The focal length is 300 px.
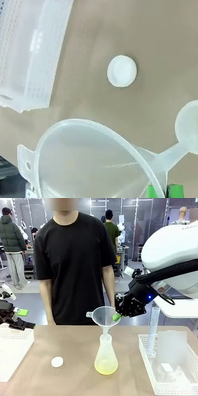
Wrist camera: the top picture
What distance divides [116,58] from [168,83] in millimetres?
104

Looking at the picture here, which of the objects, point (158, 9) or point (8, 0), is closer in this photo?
point (158, 9)

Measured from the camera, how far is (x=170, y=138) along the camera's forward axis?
1.438 feet

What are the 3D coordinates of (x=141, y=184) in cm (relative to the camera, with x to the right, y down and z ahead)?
(2.4, 5.0, 16.7)

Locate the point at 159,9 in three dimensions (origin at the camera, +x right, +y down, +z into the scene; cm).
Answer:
(9.4, -14.8, 46.3)

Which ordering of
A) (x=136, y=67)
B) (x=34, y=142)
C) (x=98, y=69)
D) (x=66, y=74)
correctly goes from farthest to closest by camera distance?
(x=34, y=142)
(x=66, y=74)
(x=98, y=69)
(x=136, y=67)

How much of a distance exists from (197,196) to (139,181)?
0.926ft

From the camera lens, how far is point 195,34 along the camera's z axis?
0.42m

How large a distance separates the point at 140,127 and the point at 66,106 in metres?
0.18

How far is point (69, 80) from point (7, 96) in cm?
17.5

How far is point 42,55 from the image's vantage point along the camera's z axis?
0.58 m

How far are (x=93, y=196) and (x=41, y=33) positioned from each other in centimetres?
43.6

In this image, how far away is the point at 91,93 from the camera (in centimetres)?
54.8

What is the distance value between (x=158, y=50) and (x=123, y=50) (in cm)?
6.8

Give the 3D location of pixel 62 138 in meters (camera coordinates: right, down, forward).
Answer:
(-0.021, 0.022, 0.169)

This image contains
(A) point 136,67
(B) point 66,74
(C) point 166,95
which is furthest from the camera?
(B) point 66,74

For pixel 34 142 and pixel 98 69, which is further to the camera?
pixel 34 142

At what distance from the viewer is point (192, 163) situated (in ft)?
1.35

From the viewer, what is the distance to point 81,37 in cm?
57.4

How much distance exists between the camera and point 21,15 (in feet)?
2.34

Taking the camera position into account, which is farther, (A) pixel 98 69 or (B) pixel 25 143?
(B) pixel 25 143

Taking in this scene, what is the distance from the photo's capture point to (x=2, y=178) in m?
2.39

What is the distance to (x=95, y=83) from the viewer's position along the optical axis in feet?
1.78
